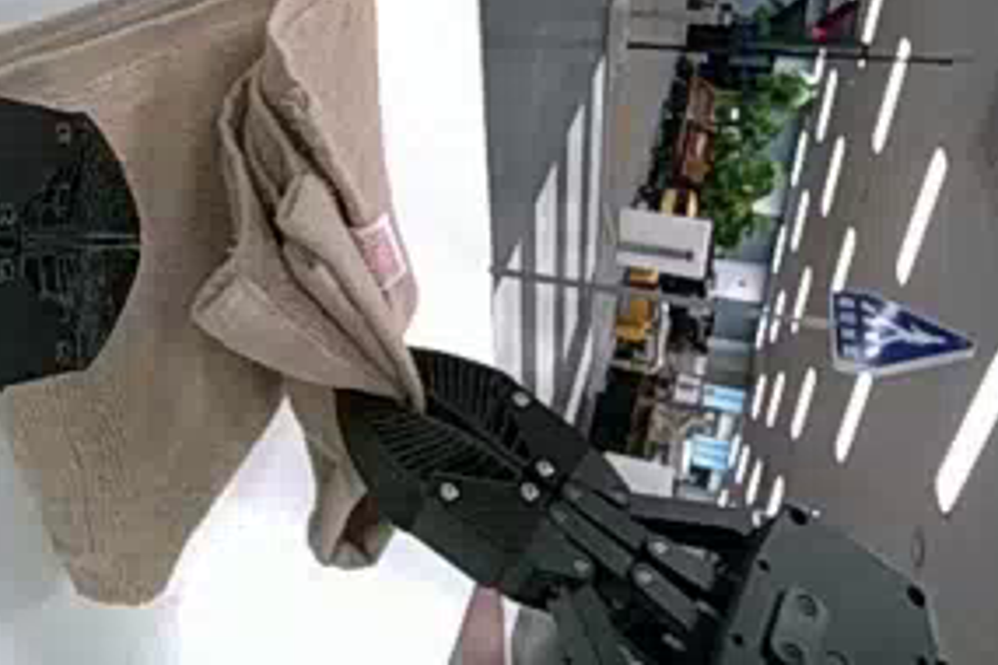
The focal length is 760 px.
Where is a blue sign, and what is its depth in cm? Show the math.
Pixel: (891, 341)
Endpoints: (835, 334), (957, 334)
Apparent size = 957 - 835 = 122 px
Actual size ~ 47.8 cm
Depth = focal length * actual size / apparent size = 760 * 47.8 / 122 = 297.8 cm
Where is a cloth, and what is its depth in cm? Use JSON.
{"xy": [215, 64], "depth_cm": 22.4}
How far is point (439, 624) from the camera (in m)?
0.712
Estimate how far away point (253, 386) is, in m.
0.254
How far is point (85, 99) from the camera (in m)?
0.202
